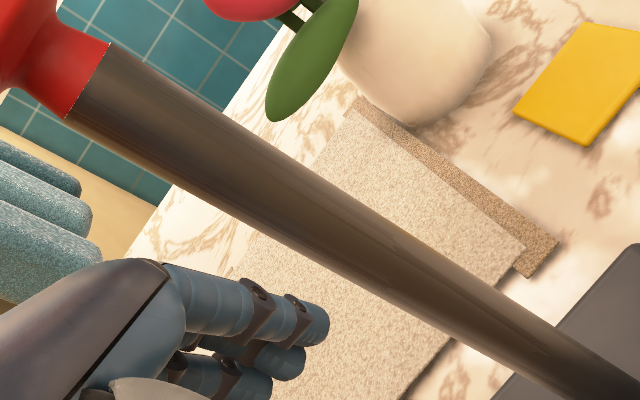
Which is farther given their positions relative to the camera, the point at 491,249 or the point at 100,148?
the point at 100,148

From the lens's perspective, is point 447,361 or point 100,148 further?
point 100,148

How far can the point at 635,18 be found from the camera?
1.648ft

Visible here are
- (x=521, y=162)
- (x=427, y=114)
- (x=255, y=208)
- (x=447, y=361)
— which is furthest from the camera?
(x=427, y=114)

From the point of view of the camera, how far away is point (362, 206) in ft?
0.661

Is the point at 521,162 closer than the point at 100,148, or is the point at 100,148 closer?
the point at 521,162

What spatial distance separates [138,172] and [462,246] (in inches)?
91.28

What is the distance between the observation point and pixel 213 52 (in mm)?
2487

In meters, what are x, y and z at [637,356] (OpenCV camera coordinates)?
(0.183, 0.090, 0.320)

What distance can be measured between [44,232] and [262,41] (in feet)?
4.755

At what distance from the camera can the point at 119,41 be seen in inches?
93.09

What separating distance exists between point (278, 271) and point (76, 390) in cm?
71.9

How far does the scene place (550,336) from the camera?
0.815 feet

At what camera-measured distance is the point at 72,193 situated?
1.727 metres

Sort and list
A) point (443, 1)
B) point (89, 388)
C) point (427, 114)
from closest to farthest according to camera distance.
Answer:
point (89, 388) < point (443, 1) < point (427, 114)

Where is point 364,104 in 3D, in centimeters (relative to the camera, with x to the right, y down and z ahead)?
(6.7, -14.3, 83.6)

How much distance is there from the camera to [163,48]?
242.3 centimetres

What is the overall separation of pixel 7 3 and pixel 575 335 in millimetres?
353

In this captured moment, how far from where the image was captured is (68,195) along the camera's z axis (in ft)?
5.383

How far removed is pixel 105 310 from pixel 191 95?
93 millimetres

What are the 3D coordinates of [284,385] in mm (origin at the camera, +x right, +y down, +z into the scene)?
(-41, 213, 641)

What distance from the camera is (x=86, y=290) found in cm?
9.4

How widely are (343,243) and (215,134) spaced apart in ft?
0.190
